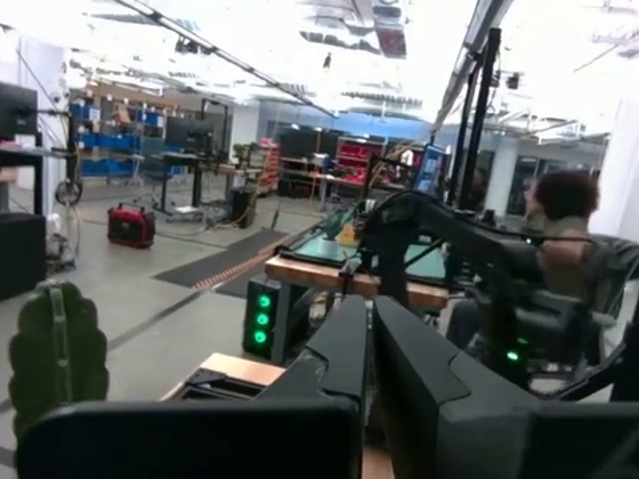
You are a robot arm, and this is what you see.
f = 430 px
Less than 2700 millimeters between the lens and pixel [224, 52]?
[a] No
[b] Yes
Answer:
a
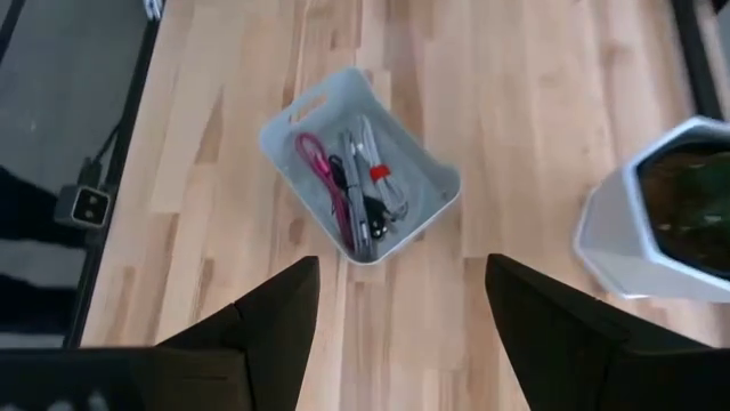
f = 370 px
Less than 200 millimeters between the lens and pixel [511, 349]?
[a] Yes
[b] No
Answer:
a
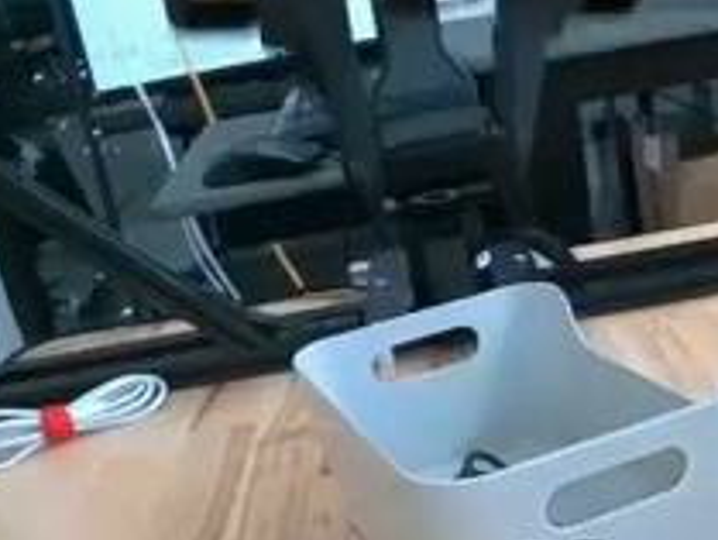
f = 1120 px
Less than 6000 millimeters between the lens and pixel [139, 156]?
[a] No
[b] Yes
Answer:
b
